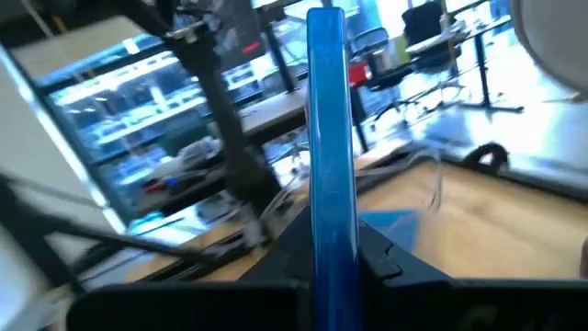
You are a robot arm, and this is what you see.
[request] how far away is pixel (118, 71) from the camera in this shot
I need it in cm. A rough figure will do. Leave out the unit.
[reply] 282
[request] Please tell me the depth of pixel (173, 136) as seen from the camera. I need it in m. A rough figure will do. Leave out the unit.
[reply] 2.91
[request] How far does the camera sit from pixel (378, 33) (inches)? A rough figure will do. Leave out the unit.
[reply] 127
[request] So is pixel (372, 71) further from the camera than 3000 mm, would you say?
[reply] No.
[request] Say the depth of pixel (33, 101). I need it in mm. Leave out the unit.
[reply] 2646
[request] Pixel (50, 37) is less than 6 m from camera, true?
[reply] Yes.
